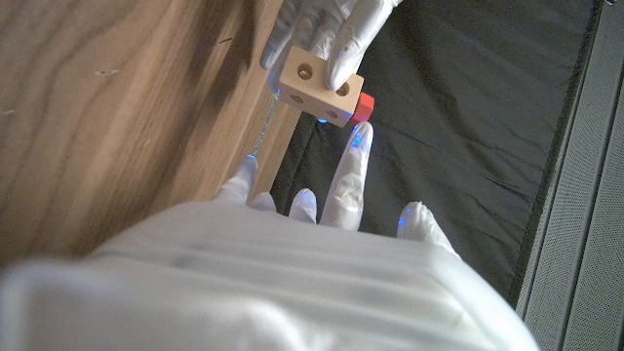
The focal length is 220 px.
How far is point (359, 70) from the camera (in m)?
0.703
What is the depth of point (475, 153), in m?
0.702
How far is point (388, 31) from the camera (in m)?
0.719
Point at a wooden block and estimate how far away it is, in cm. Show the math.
Location: (328, 103)
Edge pixels: (283, 71), (355, 105)
Span in the image = √((355 - 283)² + (105 - 71)²) = 80 px
True span ≈ 6.0 cm
Distance = focal length × true span / span in the image = 220 × 6.0 / 80 = 16.5 cm
